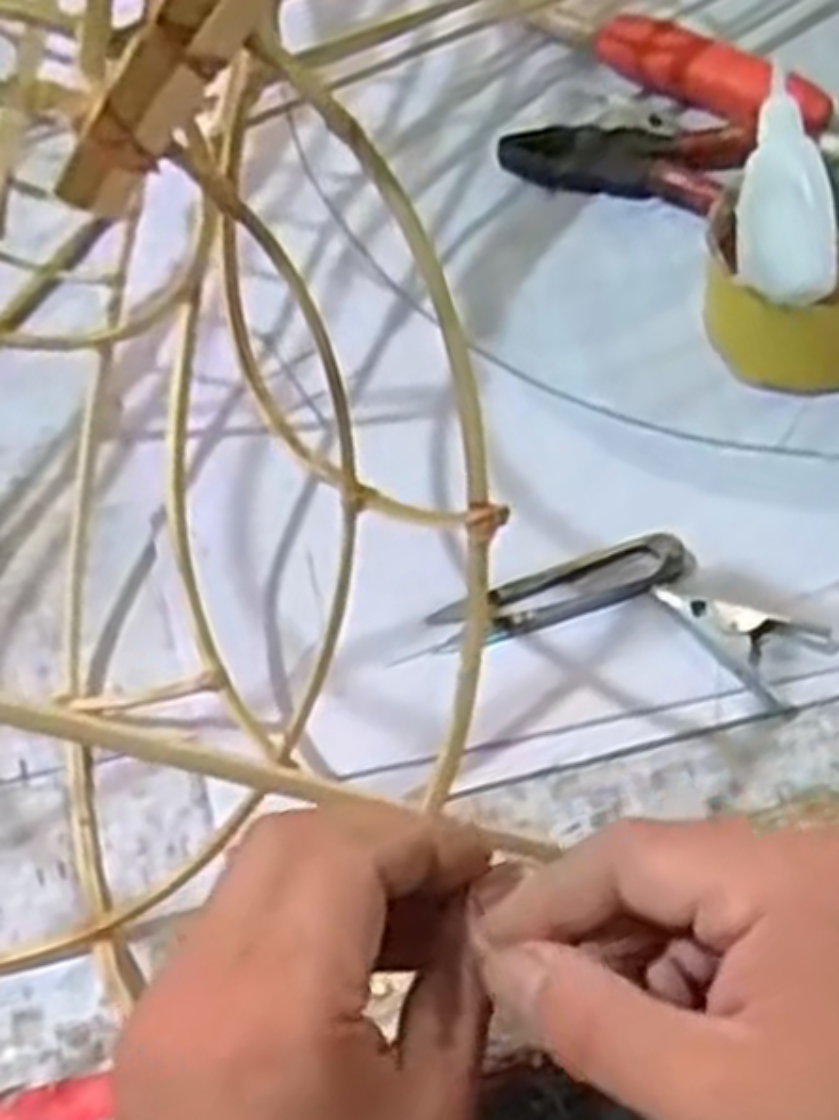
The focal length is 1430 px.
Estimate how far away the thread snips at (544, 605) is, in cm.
50.7
